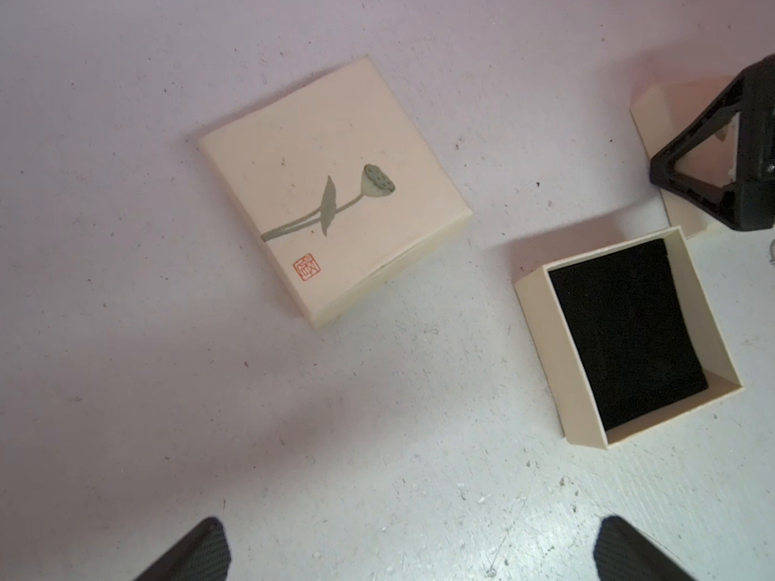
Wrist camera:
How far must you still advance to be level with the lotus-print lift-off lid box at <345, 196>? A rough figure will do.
4 in
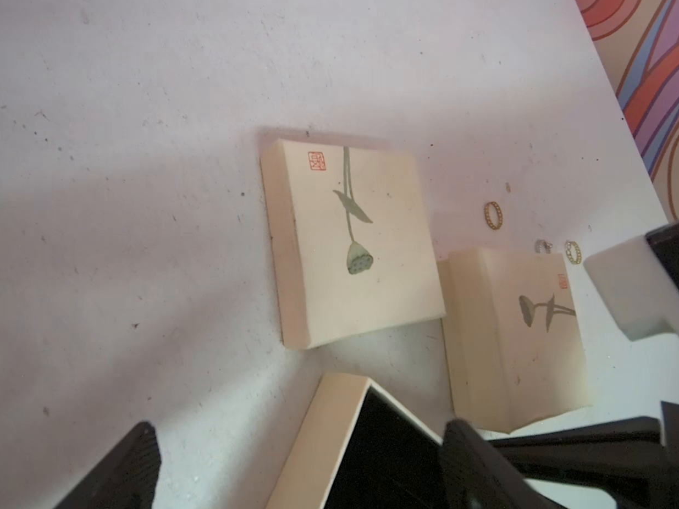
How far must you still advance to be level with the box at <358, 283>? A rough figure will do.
3 in
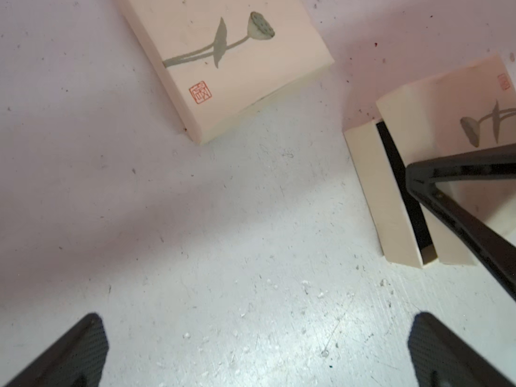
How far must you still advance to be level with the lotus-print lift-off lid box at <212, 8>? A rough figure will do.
5 in
